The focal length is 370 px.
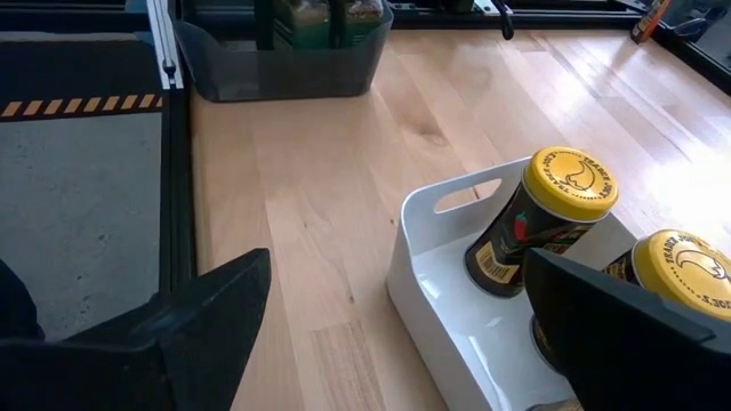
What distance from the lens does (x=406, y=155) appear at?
35.4 centimetres

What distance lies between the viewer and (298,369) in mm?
226

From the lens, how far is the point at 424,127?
38.5 centimetres

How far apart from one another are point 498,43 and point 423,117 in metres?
0.223

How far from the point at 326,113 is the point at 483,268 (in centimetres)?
21.7

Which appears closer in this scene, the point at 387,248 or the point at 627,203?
the point at 387,248

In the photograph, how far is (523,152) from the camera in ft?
1.258

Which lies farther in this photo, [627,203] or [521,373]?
[627,203]

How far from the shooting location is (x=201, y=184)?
0.987ft

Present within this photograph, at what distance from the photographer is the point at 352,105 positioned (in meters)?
0.389

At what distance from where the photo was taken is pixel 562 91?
0.467m

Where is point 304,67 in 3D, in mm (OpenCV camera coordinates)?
(-56, -130, 353)

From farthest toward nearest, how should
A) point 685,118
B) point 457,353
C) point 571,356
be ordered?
point 685,118 → point 457,353 → point 571,356

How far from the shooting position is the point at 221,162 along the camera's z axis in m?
0.317

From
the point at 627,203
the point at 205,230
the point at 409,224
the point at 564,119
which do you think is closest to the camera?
the point at 409,224

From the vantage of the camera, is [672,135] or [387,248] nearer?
[387,248]

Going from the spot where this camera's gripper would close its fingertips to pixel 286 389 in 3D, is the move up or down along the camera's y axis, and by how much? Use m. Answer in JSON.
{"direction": "down", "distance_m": 0.091}

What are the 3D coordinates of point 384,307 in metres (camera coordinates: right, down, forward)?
(0.014, 0.072, 0.258)

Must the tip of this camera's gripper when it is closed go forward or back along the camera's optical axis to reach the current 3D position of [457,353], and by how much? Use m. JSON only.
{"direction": "forward", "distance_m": 0.077}

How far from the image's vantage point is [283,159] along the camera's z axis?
12.97 inches

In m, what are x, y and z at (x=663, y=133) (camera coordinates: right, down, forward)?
(0.362, -0.086, 0.444)

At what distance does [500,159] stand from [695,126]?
0.300 meters

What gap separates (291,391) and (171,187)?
18.0 cm

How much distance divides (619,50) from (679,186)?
28.8 cm

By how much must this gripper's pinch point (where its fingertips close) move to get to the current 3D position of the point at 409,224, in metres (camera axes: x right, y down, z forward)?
(0.019, -0.006, 0.127)

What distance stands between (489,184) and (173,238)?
27.0 cm

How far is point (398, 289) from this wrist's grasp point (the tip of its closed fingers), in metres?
0.136
